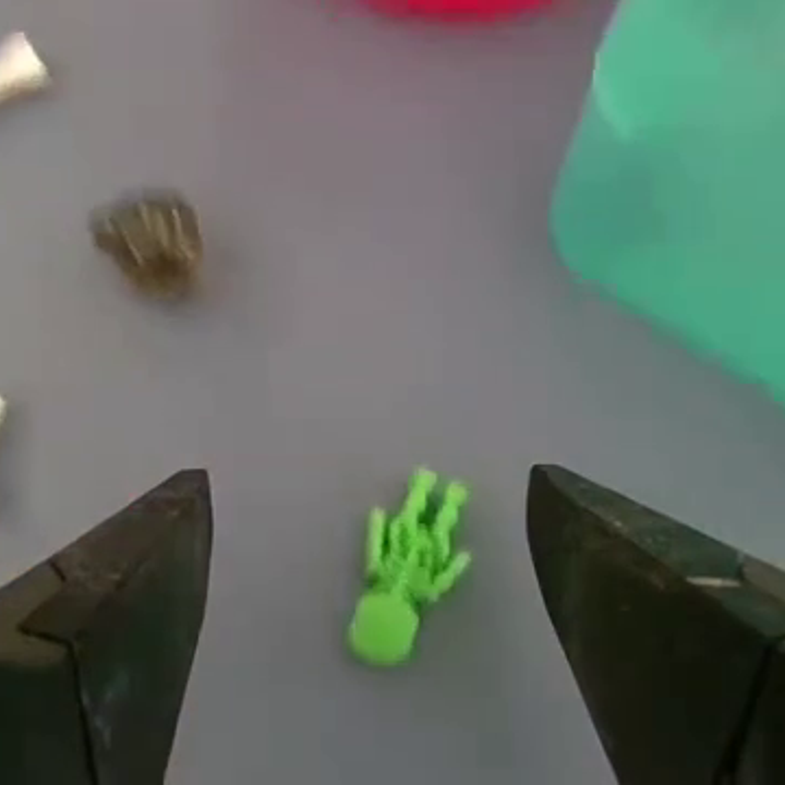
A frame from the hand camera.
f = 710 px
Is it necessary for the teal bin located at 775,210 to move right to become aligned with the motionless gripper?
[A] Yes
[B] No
B
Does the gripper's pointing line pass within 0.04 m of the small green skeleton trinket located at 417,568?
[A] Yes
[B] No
A
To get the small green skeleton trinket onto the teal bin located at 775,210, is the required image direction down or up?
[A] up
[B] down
A
